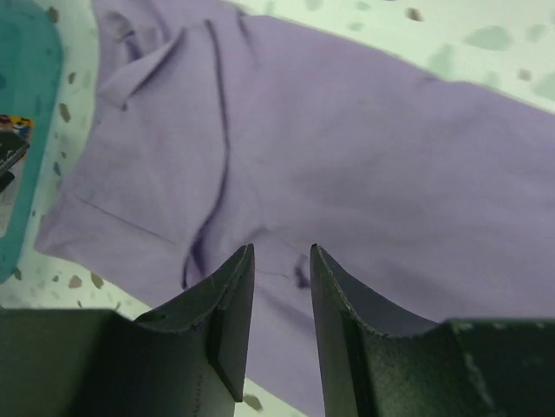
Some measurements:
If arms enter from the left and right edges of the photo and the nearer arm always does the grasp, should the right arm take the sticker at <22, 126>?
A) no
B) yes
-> A)
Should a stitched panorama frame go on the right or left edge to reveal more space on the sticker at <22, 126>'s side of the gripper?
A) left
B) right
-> A)
